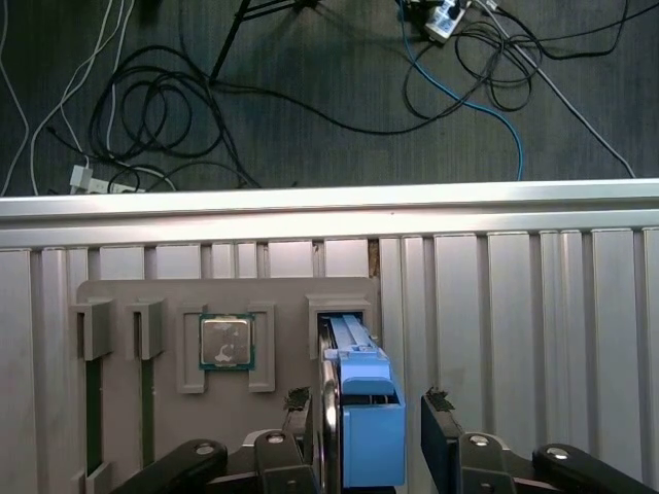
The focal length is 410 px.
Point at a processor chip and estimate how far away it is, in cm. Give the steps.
Location: (224, 333)
Endpoints: (226, 315), (226, 367)
Size in pixels = 367 - 315 = 52 px
Actual size ≈ 3.5 cm
Distance = focal length × actual size / size in pixels = 410 × 3.5 / 52 = 27.6 cm
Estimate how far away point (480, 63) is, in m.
1.147
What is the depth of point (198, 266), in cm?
28.8
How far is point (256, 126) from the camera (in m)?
1.118
